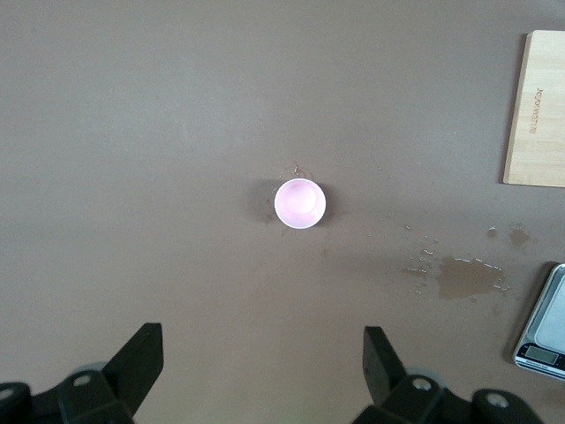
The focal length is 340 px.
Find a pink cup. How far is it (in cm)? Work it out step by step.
Location: (298, 199)
Opposite edges: (274, 203), (325, 203)
Size in the image = 325 − 274 = 51 px
True size ≈ 8.4 cm
Depth = focal length × true size / size in the image = 340 × 8.4 / 51 = 56.0 cm
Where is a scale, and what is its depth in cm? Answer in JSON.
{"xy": [540, 349], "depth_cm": 60.1}
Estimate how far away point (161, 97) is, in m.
0.582
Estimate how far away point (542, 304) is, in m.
0.590
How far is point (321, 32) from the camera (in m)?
0.556
